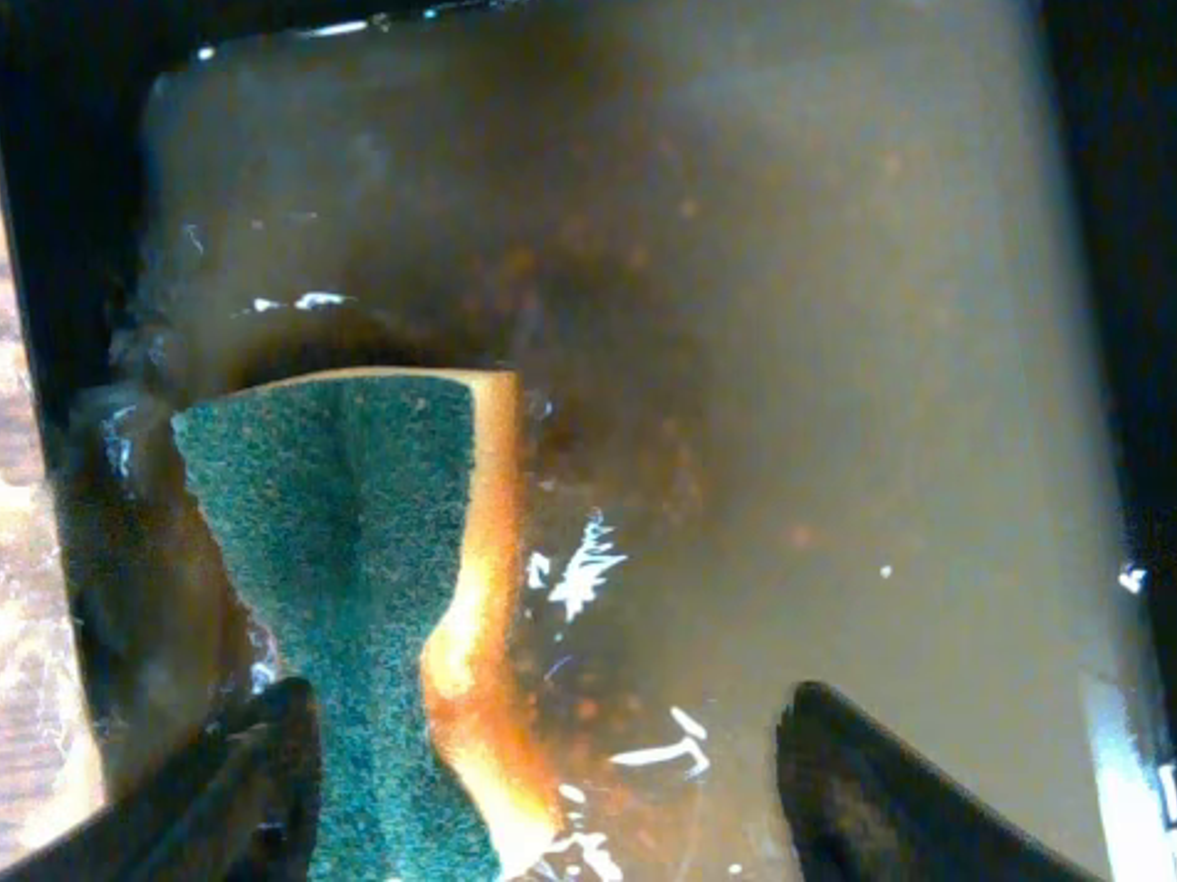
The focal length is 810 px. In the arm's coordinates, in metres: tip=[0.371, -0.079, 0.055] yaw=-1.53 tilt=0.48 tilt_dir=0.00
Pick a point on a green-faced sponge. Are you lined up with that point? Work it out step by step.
Green-faced sponge: at (354, 483)
Spot straight below the gripper: (540, 624)
Gap right in the picture ≈ -0.030 m
Gap up in the picture ≈ 0.027 m
Picture right, in the arm's axes = (cos(yaw), sin(yaw)) = (cos(-1.53), sin(-1.53)) = (0.041, -0.999)
Picture up, in the arm's axes = (-sin(yaw), cos(yaw)) = (0.999, 0.041)
Move = gap right * picture right + gap up * picture up = -0.030 * (0.041, -0.999) + 0.027 * (0.999, 0.041) = (0.026, 0.031) m
Goal = tip + move = (0.371, -0.079) + (0.026, 0.031) = (0.397, -0.048) m
Length of the move = sqrt(0.026^2 + 0.031^2) = 0.040 m
Lined up (within 0.02 m)? 0.040 >= 0.02, so no
